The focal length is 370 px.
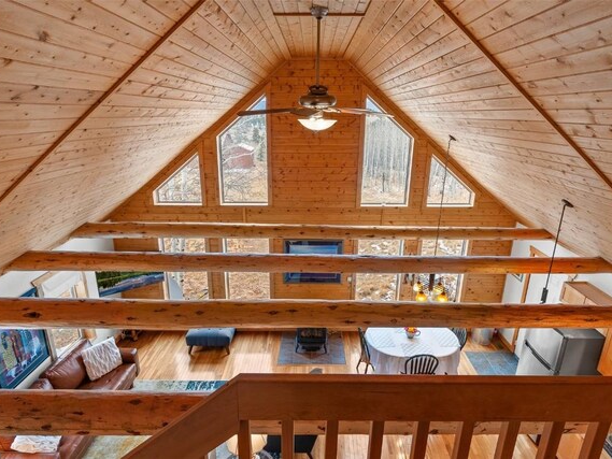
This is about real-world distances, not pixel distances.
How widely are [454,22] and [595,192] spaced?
195cm

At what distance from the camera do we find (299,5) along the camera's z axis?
123 inches

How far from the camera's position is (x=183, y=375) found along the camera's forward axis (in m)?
6.36

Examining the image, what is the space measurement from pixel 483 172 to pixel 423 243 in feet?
7.18

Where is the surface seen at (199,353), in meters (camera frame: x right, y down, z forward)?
(-2.01, 2.33, 6.99)

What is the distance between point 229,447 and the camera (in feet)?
15.6

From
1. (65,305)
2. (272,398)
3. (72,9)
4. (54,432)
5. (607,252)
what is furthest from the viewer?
(607,252)

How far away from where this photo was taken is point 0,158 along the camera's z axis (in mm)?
2433

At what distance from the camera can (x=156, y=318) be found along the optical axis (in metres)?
3.09

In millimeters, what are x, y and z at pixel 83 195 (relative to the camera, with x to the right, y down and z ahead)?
(-2706, -418, 4525)

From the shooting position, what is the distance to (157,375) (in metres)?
6.39

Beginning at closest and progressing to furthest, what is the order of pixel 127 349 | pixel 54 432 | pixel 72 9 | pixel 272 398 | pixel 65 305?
pixel 272 398 → pixel 72 9 → pixel 54 432 → pixel 65 305 → pixel 127 349

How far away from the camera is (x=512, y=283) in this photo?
7.22 metres

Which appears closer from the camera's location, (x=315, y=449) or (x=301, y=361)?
(x=315, y=449)

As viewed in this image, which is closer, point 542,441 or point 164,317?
point 542,441

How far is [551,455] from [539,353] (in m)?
4.41

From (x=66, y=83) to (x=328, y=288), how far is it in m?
6.14

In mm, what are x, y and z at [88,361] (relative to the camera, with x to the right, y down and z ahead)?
(-3295, 2008, 5646)

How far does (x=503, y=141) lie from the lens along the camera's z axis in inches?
146

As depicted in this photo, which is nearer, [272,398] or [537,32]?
[272,398]

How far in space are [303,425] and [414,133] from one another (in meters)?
5.78

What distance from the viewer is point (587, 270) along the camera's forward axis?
14.1 ft

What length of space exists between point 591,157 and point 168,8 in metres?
3.00
